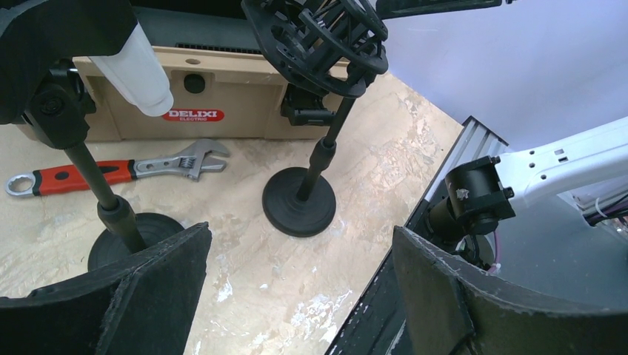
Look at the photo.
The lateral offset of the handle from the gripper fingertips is 30.8 cm to the left.
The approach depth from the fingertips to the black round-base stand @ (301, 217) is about 17.8 cm.
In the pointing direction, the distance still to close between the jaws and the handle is 17.4 cm.
